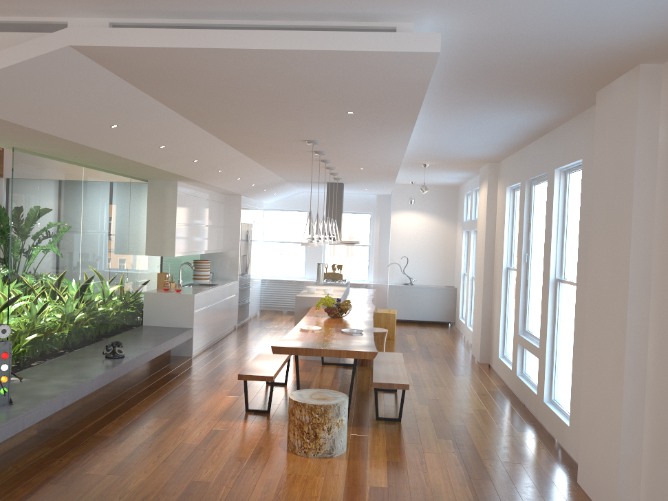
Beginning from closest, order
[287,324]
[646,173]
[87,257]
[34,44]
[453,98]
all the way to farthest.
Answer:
[34,44], [646,173], [453,98], [87,257], [287,324]

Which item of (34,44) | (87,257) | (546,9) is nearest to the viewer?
(546,9)

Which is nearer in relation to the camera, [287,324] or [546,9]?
[546,9]

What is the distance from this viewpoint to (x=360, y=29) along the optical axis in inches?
120

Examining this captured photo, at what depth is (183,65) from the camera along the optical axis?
3243 mm

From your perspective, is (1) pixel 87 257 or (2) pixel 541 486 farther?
(1) pixel 87 257

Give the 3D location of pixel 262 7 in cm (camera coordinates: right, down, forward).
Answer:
(-34, -114, 285)

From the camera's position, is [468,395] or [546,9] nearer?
[546,9]

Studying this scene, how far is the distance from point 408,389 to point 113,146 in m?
3.22

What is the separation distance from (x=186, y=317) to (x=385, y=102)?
4.89m

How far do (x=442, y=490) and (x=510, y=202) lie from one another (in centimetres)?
443

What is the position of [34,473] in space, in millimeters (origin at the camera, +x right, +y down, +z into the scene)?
(-1972, 1471, 4013)

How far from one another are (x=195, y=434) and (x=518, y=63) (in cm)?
364

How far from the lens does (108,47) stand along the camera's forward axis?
2.98 m

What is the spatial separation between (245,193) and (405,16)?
7565 millimetres

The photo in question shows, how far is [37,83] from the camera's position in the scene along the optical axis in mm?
3302

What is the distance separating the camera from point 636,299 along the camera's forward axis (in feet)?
11.6

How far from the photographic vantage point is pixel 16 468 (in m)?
4.09

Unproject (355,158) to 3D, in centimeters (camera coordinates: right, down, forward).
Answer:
(24, -104, 690)

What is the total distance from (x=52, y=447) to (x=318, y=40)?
11.7 ft

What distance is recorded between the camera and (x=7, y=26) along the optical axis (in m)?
3.17

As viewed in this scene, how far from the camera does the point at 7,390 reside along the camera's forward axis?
169 inches

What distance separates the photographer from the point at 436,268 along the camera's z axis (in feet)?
40.0
